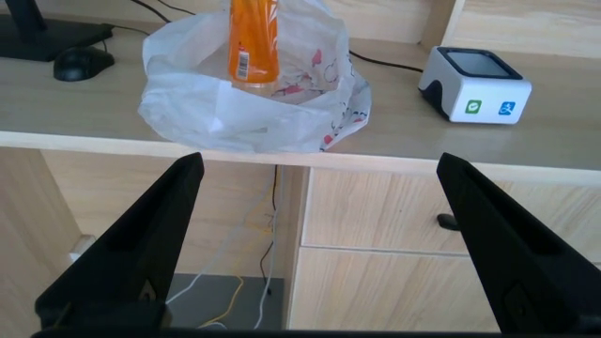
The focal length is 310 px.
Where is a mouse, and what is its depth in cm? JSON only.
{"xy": [82, 61], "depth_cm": 41.7}
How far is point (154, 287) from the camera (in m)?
0.084
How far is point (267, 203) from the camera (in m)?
0.962
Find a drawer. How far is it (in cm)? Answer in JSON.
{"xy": [372, 210], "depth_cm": 37.1}
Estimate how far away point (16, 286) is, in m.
0.842
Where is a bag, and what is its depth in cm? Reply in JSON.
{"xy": [201, 113], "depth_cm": 21.3}
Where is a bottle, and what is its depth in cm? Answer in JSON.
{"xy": [254, 69], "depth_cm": 39.2}
